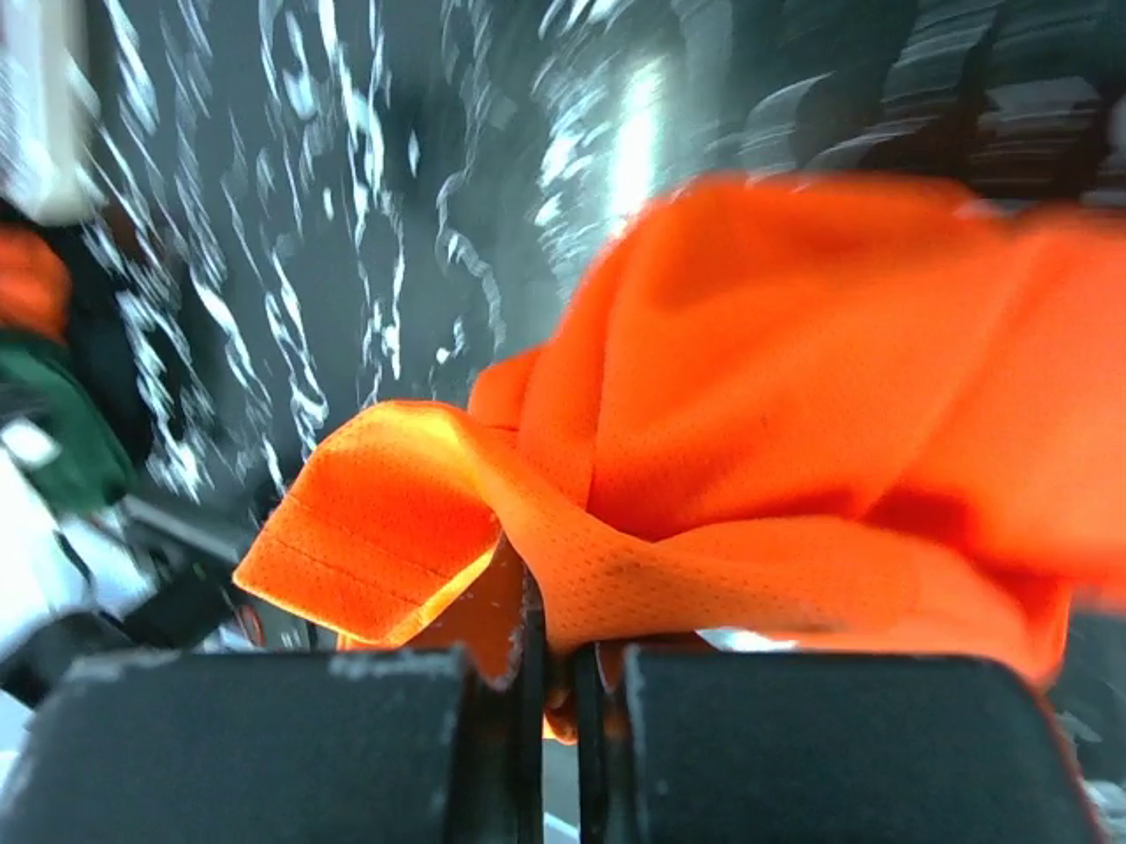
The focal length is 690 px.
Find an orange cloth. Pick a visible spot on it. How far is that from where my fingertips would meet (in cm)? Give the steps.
Where the fingertips would meet: pixel (561, 519), depth ≈ 14.9 cm
Orange cloth: pixel (32, 273), depth ≈ 40.6 cm
Ahead = object depth - fingertip depth = 40.6 - 14.9 = 25.7 cm
Right of the fingertips ≈ -31.8 cm
Down from the fingertips ≈ -11.2 cm
Total distance = √(ahead² + right² + down²) = √(25.7² + (-31.8)² + (-11.2)²) = 42.4 cm
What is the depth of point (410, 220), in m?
0.315
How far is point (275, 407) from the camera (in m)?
0.425
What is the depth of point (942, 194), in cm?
22.3
